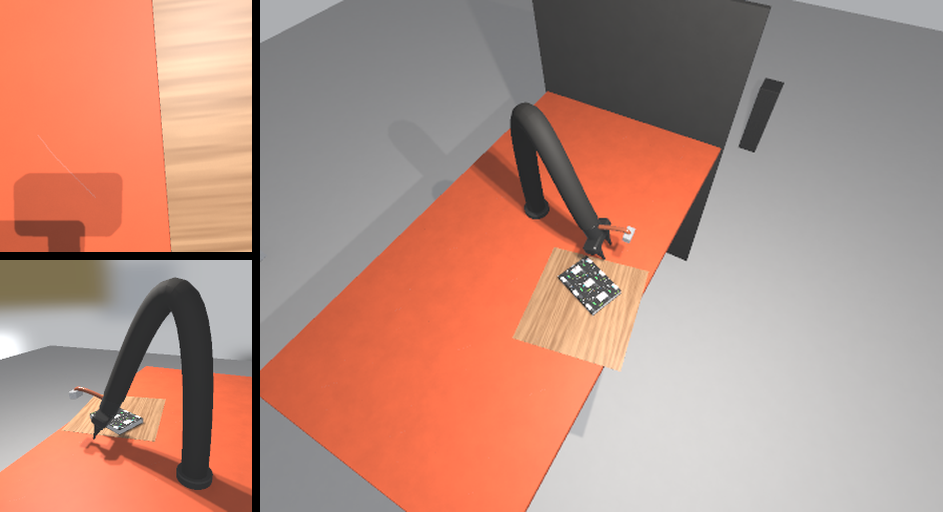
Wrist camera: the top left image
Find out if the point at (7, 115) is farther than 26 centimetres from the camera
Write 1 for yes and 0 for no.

0

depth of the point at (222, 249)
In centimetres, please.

Its depth is about 13.8 centimetres.

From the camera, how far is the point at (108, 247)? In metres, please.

I'd say 0.140 metres.

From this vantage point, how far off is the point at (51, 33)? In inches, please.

5.5 inches.

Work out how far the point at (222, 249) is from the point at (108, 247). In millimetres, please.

Roughly 58 millimetres in a straight line.

